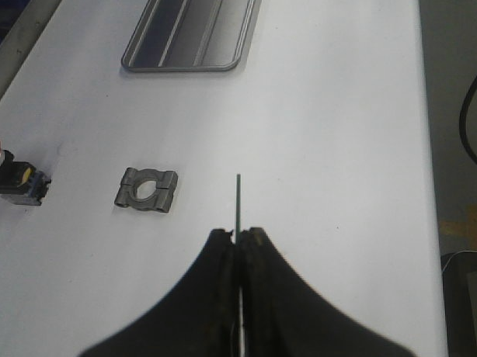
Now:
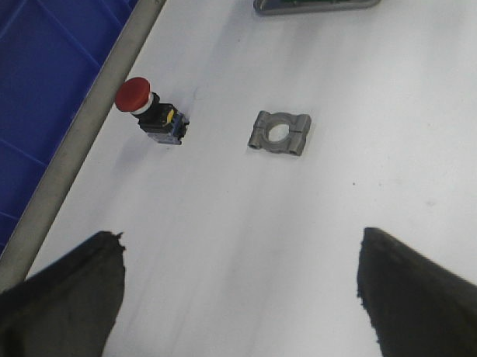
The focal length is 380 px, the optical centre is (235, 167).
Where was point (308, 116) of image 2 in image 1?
[174, 172]
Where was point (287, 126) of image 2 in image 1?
[154, 182]
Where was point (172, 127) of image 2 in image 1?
[30, 187]
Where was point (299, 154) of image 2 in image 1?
[166, 211]
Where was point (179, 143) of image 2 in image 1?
[39, 203]
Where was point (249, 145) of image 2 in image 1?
[116, 203]
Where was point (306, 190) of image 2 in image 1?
[173, 247]
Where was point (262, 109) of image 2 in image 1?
[129, 165]
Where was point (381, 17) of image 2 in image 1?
[238, 80]
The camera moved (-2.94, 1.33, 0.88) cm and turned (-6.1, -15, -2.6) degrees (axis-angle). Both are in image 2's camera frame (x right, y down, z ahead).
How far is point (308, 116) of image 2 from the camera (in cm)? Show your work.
Match in image 1: (174, 172)
Lens distortion: small
Corrected for the turn = (174, 172) rotated by (6.1, 15, 2.6) degrees = (275, 131)
Disparity in x = 275 - 308 = -33 px
Pixels from centre = 275 - 235 = 40 px
Depth = (focal length * move right - pixels from centre * move ahead) / disparity = (380 * (-2.94) - 40 * 0.88) / (-33) = (-1117.2 - 35.2) / (-33) = -1152.4 / (-33) = 34.9 cm
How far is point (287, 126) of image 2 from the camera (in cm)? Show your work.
Match in image 1: (154, 182)
Lens distortion: small
Corrected for the turn = (154, 182) rotated by (6.1, 15, 2.6) degrees = (255, 140)
Disparity in x = 255 - 287 = -32 px
Pixels from centre = 255 - 235 = 20 px
Depth = (focal length * move right - pixels from centre * move ahead) / disparity = (380 * (-2.94) - 20 * 0.88) / (-32) = (-1117.2 - 17.6) / (-32) = -1134.8 / (-32) = 35.5 cm
